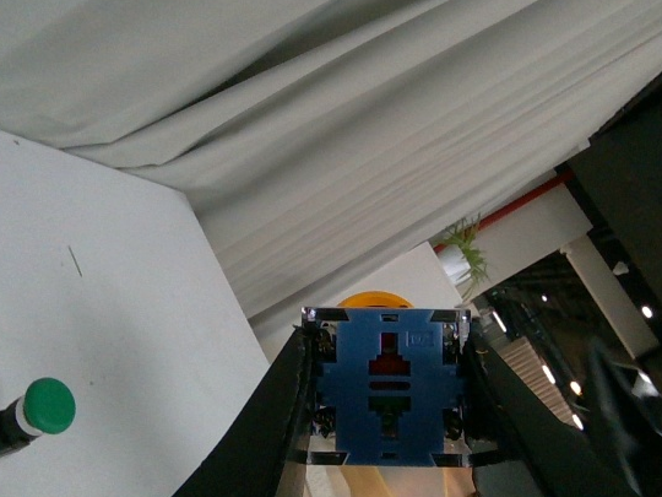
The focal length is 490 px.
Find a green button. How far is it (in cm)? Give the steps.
Position in the image: (48, 404)
Opposite edges: (38, 428), (61, 382)
Size in the image = √((61 − 38)² + (428 − 382)²) = 51 px
Actual size ≈ 3.4 cm
Depth = focal length × actual size / size in the image = 490 × 3.4 / 51 = 32.7 cm
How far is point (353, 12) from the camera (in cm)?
61.0
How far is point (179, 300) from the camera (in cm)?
72.5
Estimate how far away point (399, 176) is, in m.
1.199
